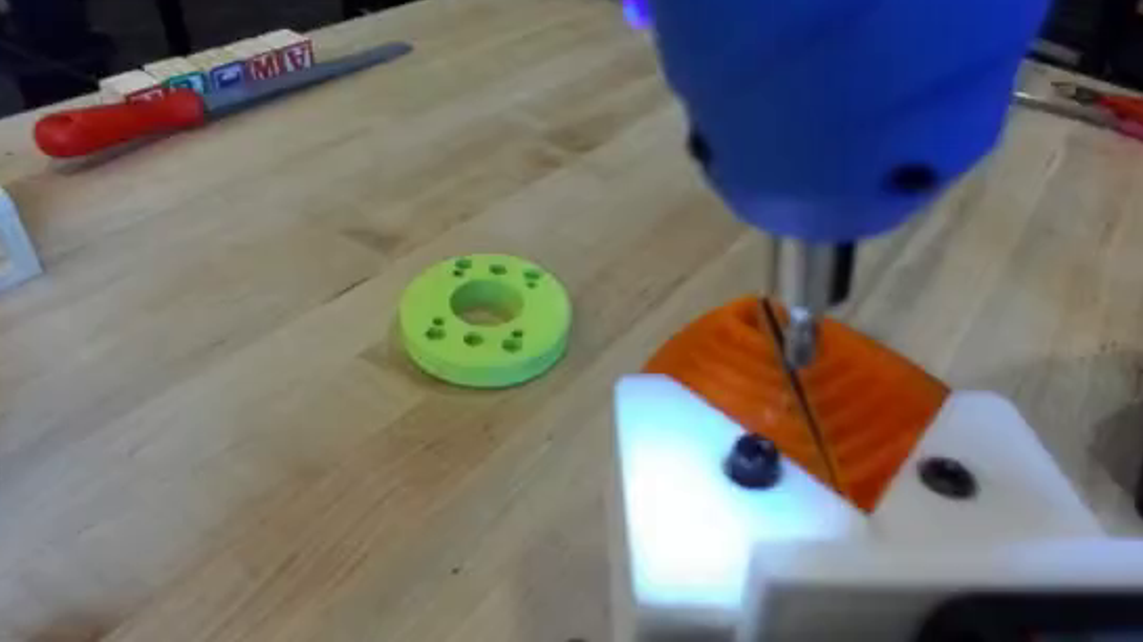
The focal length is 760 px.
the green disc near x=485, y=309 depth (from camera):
42 centimetres
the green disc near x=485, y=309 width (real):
9 centimetres
